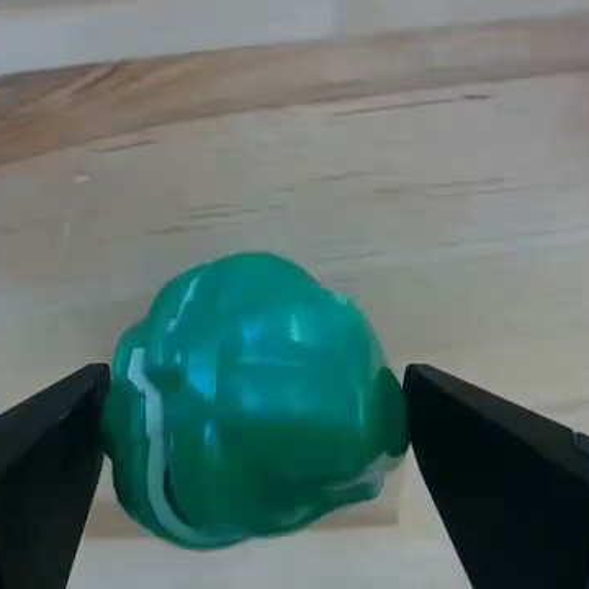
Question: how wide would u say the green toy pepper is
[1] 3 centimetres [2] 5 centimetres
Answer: 2

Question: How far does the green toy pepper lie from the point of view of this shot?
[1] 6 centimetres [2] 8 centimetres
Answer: 2

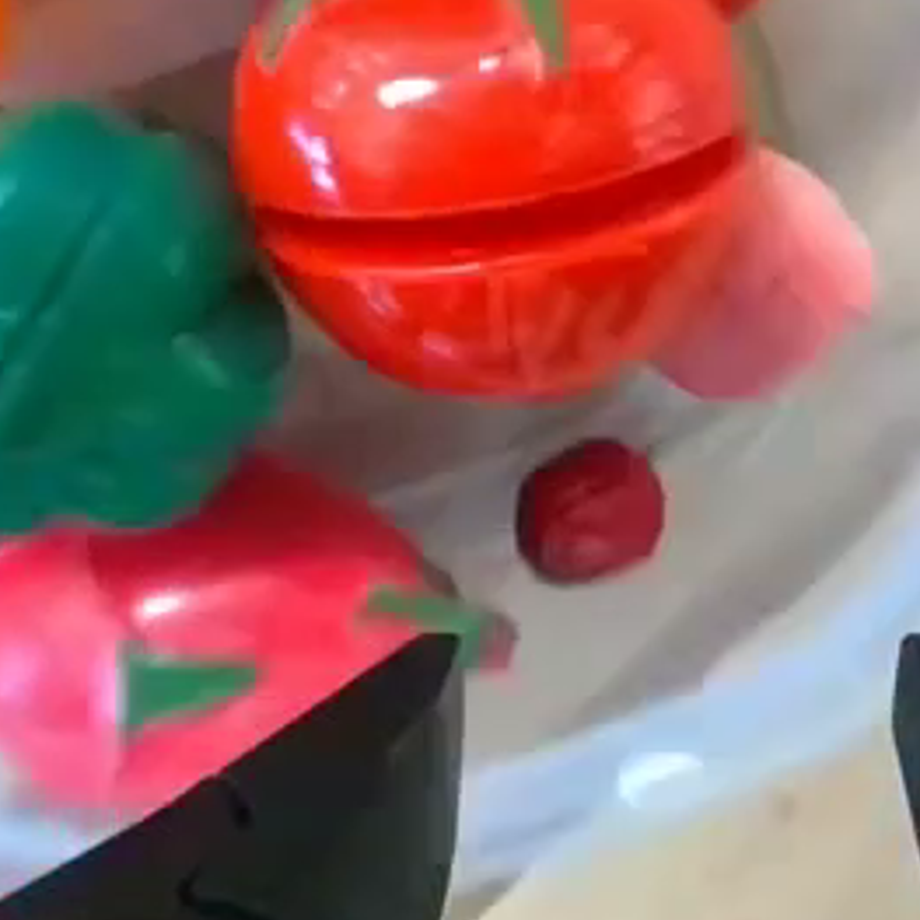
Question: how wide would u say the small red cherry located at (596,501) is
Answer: 2 centimetres

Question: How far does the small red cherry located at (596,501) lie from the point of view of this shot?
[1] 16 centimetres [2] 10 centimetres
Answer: 1

